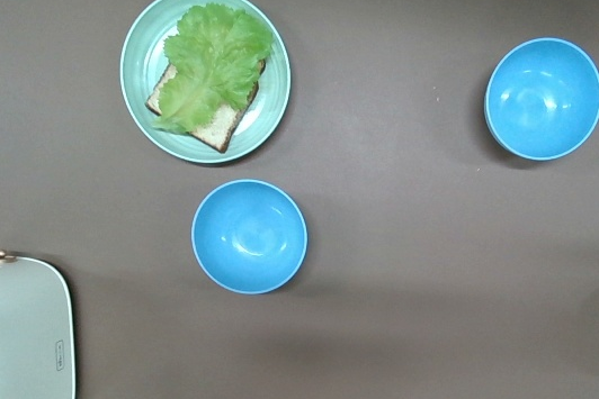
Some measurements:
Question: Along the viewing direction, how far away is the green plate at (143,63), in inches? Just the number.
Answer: 20.5

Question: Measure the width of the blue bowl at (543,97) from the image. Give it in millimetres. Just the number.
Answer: 132

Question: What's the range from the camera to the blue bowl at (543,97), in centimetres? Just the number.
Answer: 53.4

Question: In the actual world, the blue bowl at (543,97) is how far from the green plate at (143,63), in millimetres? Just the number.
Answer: 489

